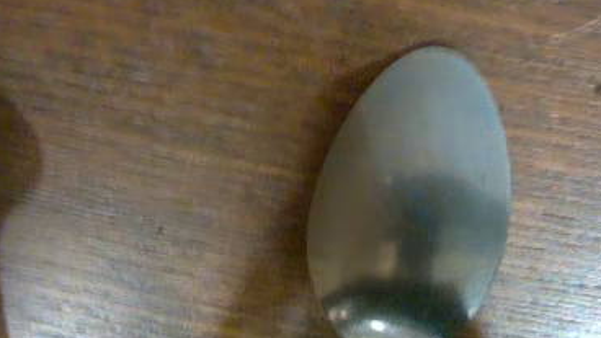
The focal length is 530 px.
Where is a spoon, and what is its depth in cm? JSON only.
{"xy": [409, 211], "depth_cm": 7.4}
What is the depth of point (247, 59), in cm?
8.0
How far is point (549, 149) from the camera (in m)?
0.083
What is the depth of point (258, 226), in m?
0.088
